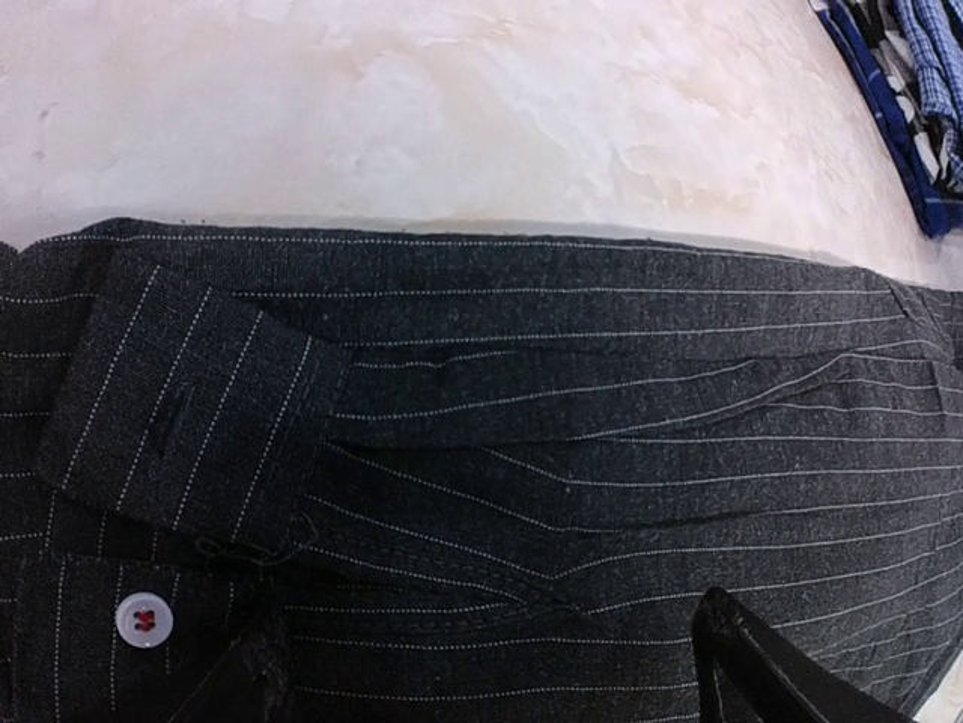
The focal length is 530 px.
Prompt: To lose sight of the white button at x=146, y=619 as quickly as possible by panning, which way should the camera go, right or left?
Response: right

Prompt: Which direction, left or right, do you sweep the folded cuff at x=181, y=405 to get it closer to the gripper, as the camera sees it?
Response: right

